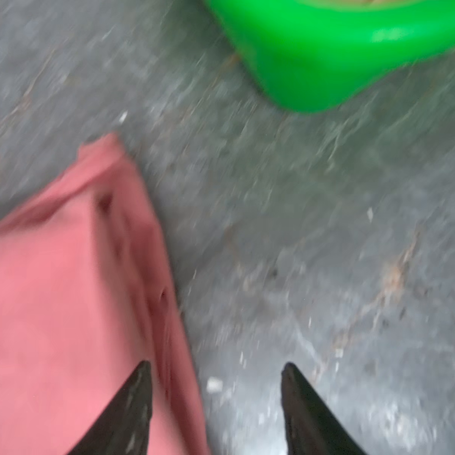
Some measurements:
<question>How much more forward travel do the fingers need to be level with the cloth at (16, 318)? Give it in cm. A rough figure will do.</question>
<answer>4 centimetres</answer>
<question>How far are the pincers' tips from the green basket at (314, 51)? Give it in cm. A rough figure will do.</question>
<answer>10 centimetres</answer>
<question>Does the ray from the fingers go within 5 centimetres of the cloth?</question>
<answer>nope</answer>
